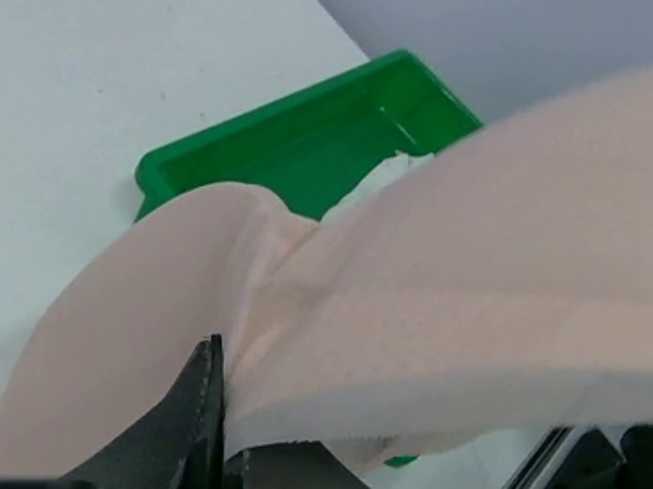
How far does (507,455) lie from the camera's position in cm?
54.4

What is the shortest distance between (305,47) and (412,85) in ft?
0.39

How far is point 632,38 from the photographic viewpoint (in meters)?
0.66

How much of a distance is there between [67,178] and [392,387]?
41.7 cm

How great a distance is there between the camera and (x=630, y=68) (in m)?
0.67

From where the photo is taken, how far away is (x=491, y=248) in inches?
4.16

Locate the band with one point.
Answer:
(551, 253)

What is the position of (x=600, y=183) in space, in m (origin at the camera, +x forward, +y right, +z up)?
(0.107, 0.040, 0.009)

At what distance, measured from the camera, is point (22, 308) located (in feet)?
1.29

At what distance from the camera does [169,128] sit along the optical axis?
54.8cm

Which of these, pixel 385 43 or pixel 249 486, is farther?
pixel 385 43

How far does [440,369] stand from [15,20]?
535 millimetres

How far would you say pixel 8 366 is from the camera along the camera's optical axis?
1.214ft

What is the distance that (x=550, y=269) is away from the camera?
9.9 cm

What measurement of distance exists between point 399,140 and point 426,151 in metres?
0.03

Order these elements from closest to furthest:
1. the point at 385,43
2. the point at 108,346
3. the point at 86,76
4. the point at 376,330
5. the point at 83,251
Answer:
the point at 376,330, the point at 108,346, the point at 83,251, the point at 86,76, the point at 385,43

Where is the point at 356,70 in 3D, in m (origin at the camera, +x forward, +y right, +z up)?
(0.635, 0.026, 0.154)

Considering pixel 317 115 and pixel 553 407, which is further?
pixel 317 115
